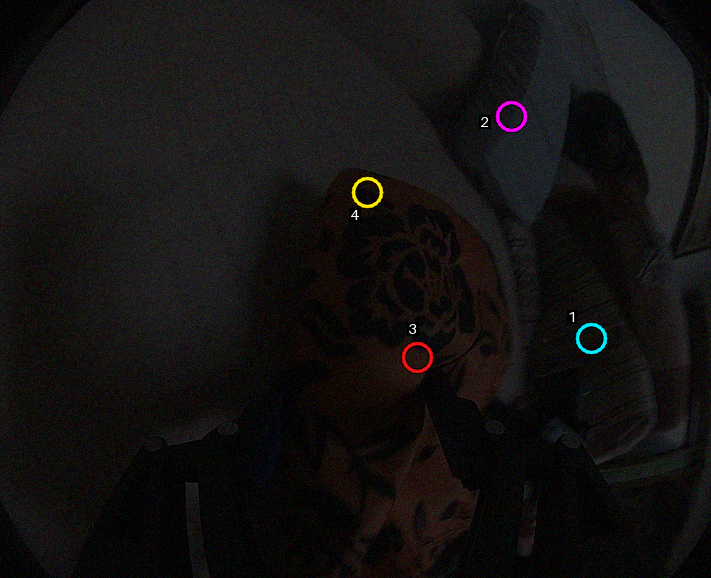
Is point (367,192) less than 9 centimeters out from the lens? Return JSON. {"result": false}
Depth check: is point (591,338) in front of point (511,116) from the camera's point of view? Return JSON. {"result": false}
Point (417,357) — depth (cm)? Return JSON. {"result_cm": 10.7}
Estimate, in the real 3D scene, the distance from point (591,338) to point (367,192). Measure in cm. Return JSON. {"result_cm": 69.2}
